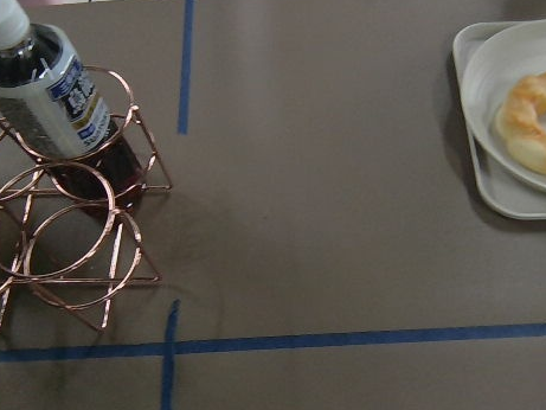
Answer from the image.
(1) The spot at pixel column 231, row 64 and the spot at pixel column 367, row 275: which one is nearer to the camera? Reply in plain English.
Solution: the spot at pixel column 367, row 275
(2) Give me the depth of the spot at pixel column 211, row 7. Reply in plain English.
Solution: That's 60.9 centimetres.
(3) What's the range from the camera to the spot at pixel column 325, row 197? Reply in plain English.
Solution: 48.1 centimetres from the camera.
